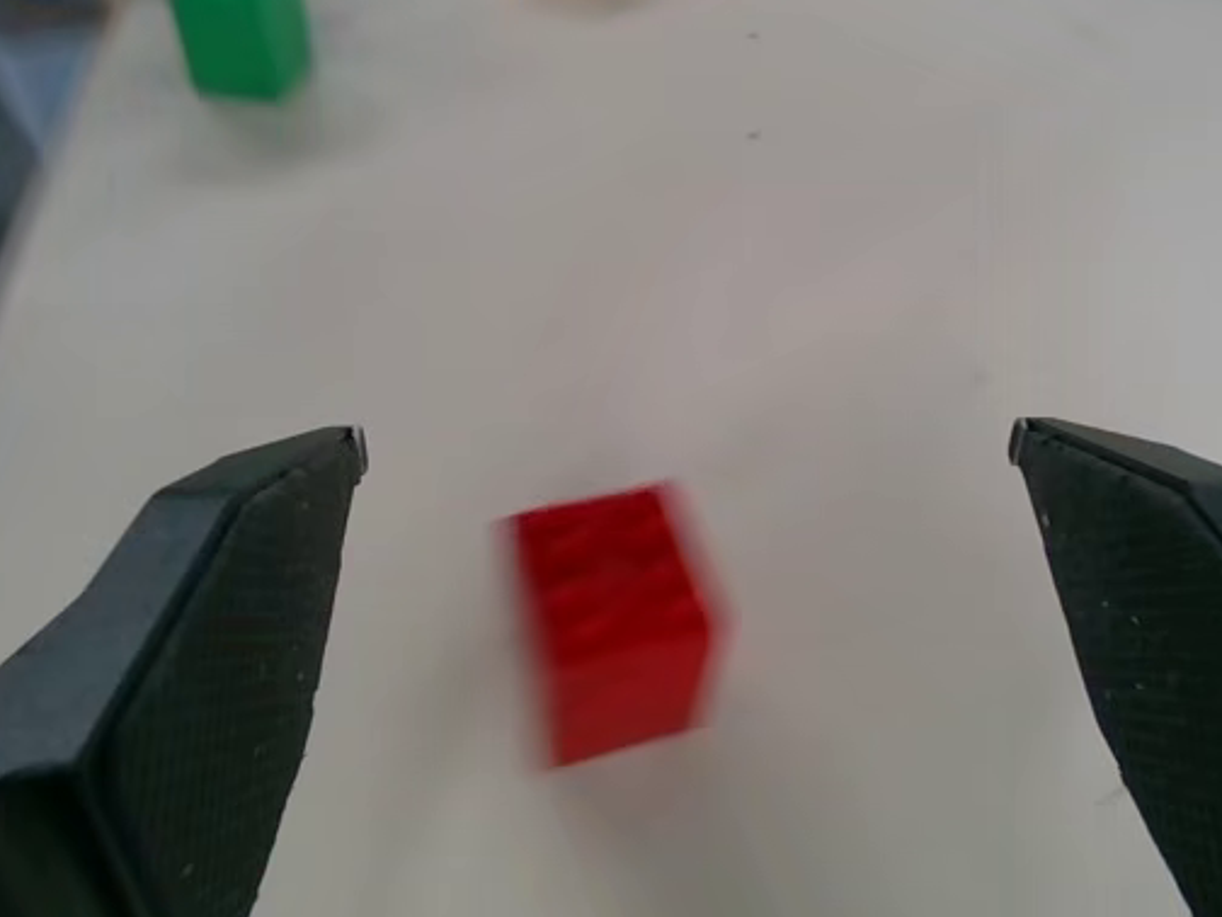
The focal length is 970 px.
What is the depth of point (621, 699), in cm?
15.9
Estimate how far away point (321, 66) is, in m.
0.344
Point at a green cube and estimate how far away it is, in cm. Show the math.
Pixel: (241, 15)
Edge pixels: (180, 36), (303, 12)
Span in the image = √((303 − 180)² + (36 − 12)²) = 125 px
Actual span ≈ 4.0 cm
Distance from the camera = focal length × actual span ÷ span in the image = 970 × 4.0 ÷ 125 = 31.0 cm
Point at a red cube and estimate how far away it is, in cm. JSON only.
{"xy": [619, 610], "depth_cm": 15.5}
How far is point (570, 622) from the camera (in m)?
0.153
